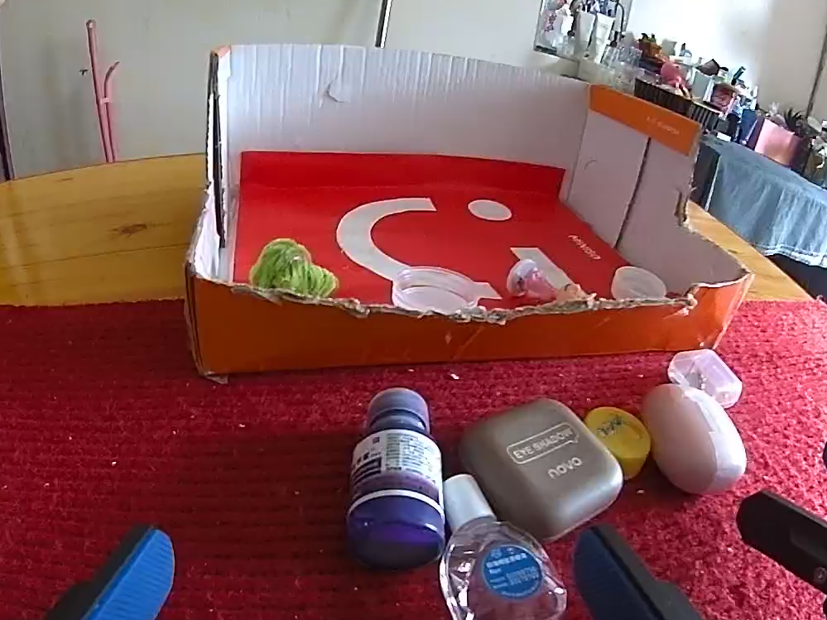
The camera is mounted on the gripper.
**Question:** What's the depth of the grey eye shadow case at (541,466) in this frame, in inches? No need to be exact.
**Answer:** 6 inches

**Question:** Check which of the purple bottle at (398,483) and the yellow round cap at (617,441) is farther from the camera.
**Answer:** the yellow round cap

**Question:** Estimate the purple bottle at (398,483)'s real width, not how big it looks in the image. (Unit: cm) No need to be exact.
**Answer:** 3 centimetres

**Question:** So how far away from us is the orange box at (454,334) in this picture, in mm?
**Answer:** 208 millimetres

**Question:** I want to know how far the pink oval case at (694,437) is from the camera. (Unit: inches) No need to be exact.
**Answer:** 7 inches

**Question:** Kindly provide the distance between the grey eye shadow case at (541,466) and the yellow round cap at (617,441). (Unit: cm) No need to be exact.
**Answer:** 5 centimetres

